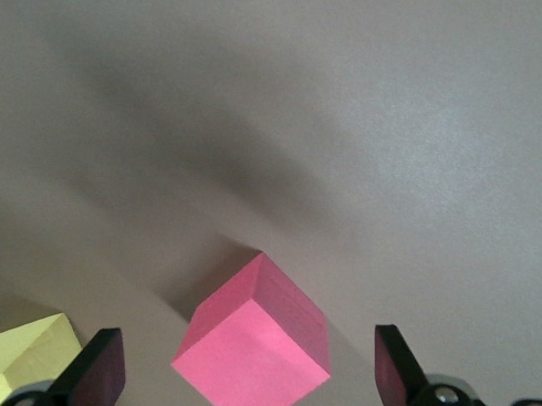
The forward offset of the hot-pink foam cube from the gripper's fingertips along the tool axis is 49 mm.
